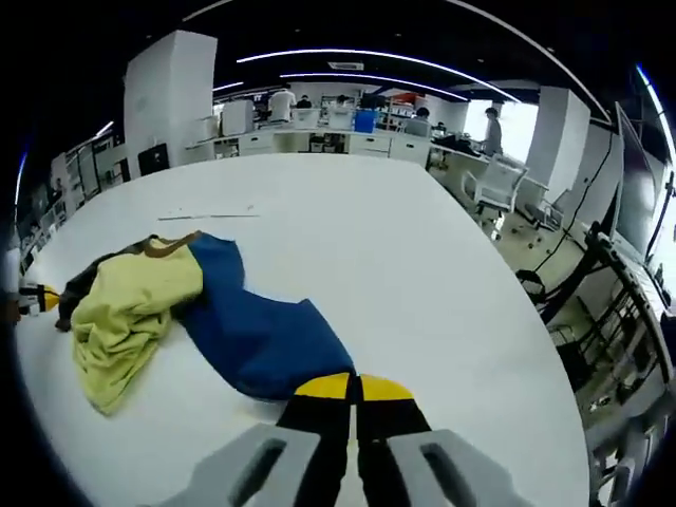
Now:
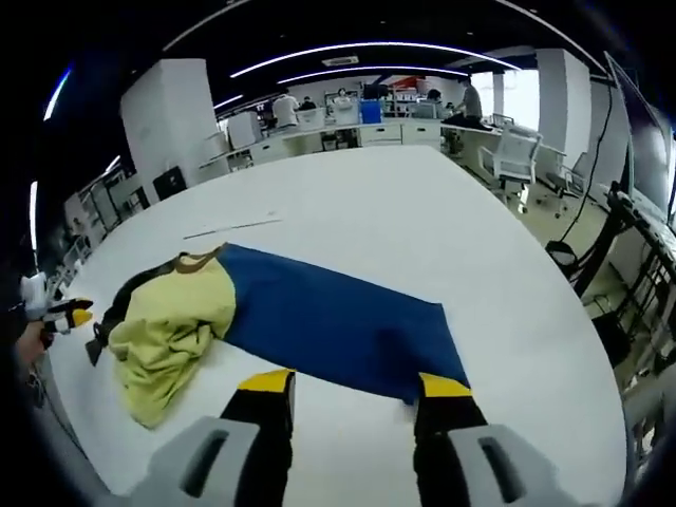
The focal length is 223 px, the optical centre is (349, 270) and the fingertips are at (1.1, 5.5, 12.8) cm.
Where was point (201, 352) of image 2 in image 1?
[161, 334]
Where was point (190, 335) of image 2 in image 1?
[151, 318]
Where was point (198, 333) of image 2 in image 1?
[159, 318]
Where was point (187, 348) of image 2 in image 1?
[147, 328]
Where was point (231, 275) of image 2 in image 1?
[200, 264]
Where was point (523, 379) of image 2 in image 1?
[483, 402]
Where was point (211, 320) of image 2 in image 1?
[173, 308]
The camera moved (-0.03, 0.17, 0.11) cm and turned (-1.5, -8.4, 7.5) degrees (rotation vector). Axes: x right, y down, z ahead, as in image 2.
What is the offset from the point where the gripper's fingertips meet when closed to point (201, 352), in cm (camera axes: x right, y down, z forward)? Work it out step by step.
In image 1: (161, 334)
Lens distortion: too large to triangulate
Estimated depth ≈ 18.9 cm
Right of the camera ≈ -16.0 cm
Down from the camera ≈ 8.9 cm
Offset = (right, down, depth) - fingertips = (-16.0, 8.9, 18.9) - (1.1, 5.5, 12.8) = (-17.1, 3.4, 6.1) cm
Would closing now pinch that exact spot? no
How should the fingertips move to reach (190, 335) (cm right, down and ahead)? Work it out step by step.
In image 1: (151, 318)
Lens distortion: too large to triangulate
Estimated depth ≈ 19.4 cm
Right of the camera ≈ -17.7 cm
Down from the camera ≈ 7.2 cm
Offset = (right, down, depth) - fingertips = (-17.7, 7.2, 19.4) - (1.1, 5.5, 12.8) = (-18.8, 1.7, 6.6) cm
Would closing now pinch that exact spot? no
